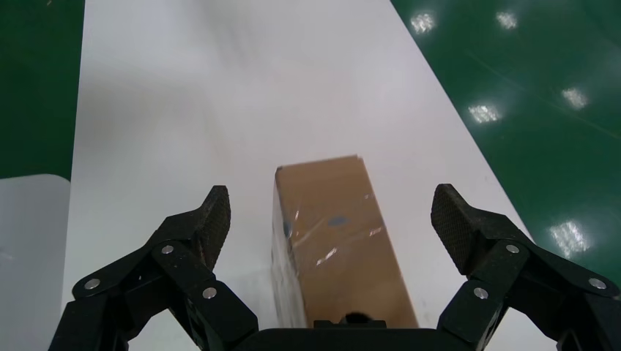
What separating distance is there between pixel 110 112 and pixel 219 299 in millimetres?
494

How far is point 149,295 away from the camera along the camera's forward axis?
0.094 metres

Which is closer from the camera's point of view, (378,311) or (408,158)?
(378,311)

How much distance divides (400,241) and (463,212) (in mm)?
307

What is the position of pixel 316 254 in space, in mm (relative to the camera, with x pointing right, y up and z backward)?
(2, -37, -156)

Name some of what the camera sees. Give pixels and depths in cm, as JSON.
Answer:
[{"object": "box", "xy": [340, 238], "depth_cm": 16.0}]

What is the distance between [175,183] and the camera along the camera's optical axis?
42.5 centimetres

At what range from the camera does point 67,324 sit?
7.3 centimetres

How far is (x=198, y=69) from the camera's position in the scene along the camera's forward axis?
0.515 meters

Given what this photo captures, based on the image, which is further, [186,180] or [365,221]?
[186,180]

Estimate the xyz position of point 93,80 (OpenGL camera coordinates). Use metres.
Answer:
(-0.342, 0.155, -0.494)

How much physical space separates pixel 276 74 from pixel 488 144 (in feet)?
1.169

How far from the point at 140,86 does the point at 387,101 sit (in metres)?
0.390

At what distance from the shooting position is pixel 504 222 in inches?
4.47

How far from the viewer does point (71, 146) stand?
1.487 feet

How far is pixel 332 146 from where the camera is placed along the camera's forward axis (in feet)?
1.542

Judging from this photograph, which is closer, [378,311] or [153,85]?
[378,311]

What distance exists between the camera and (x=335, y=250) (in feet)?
0.515
